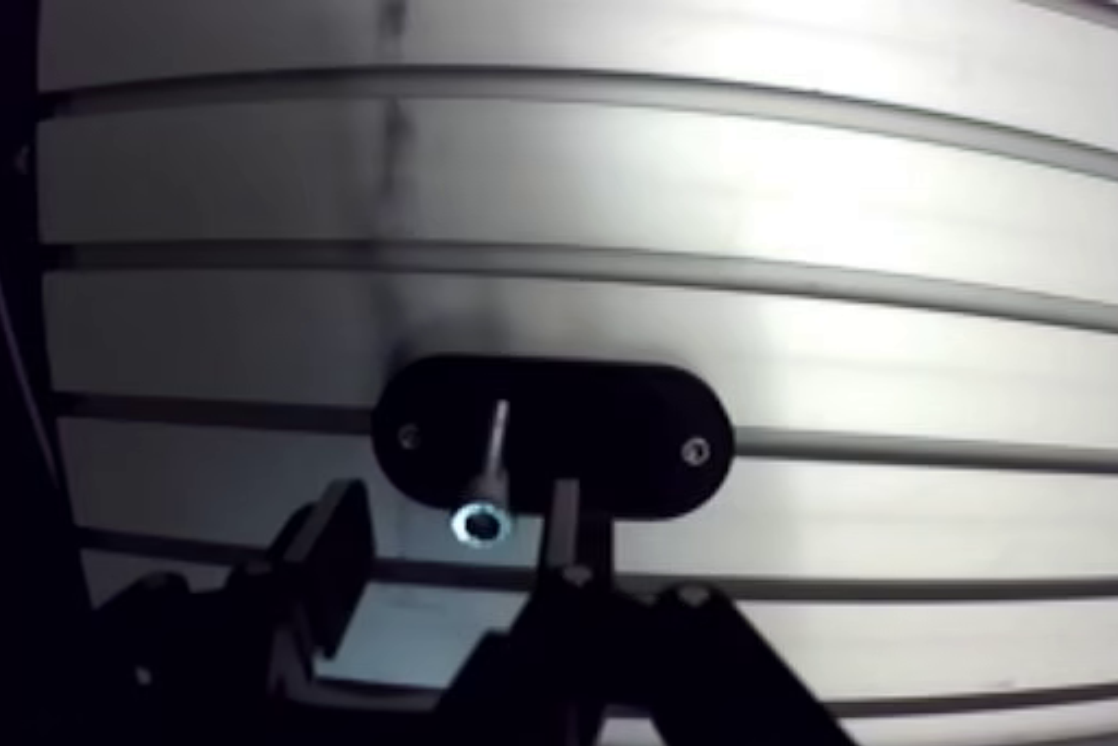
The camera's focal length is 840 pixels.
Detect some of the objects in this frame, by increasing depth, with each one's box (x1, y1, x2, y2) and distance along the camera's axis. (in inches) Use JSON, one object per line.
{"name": "metal bolt", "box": [449, 399, 514, 550], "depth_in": 7.8}
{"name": "black oval plate", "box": [373, 356, 734, 519], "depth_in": 9.2}
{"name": "metal bolt", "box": [680, 436, 710, 467], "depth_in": 9.3}

